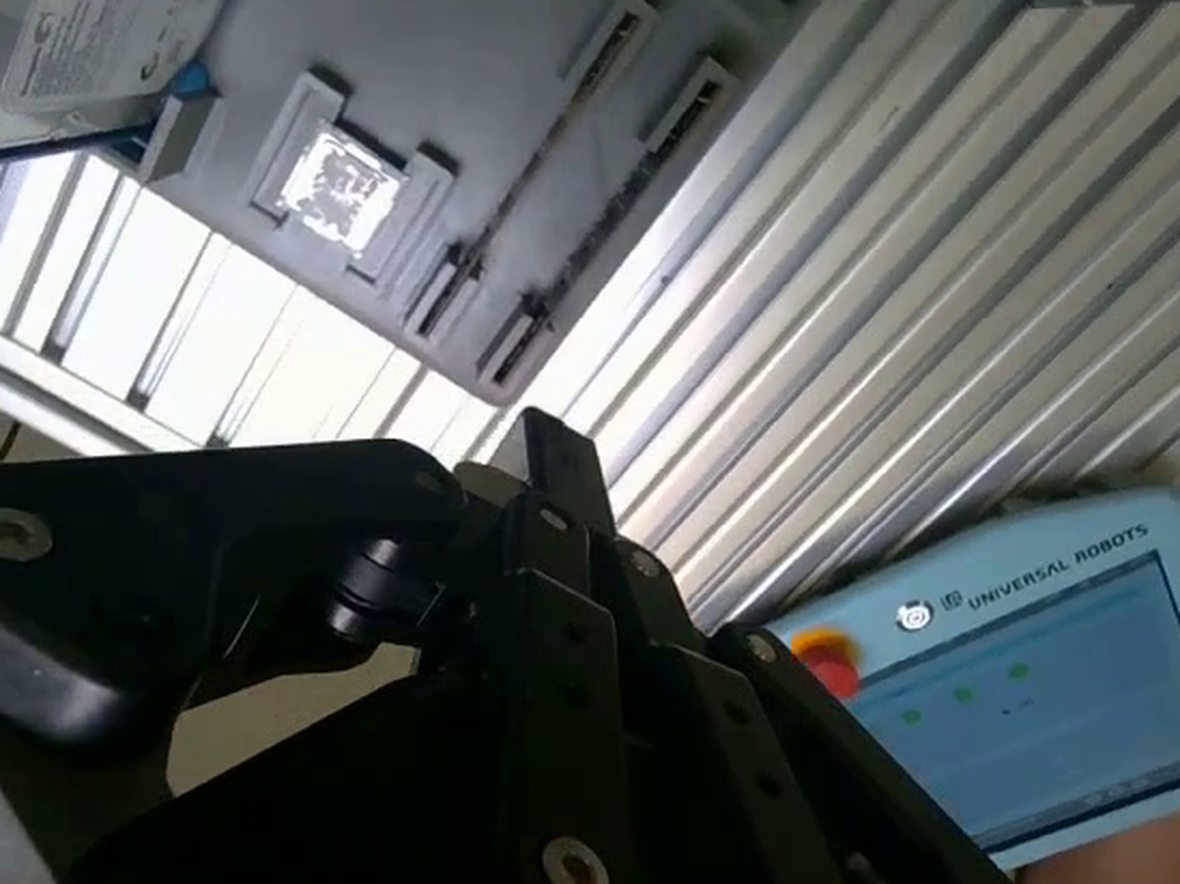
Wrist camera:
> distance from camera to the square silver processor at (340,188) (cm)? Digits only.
31.8
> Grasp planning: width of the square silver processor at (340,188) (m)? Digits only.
0.037
